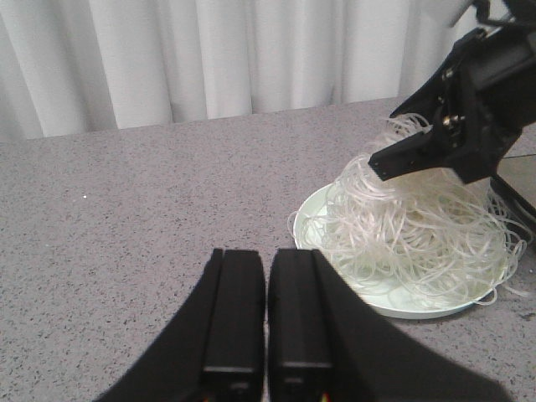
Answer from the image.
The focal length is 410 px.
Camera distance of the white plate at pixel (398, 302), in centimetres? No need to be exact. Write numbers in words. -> thirty-three centimetres
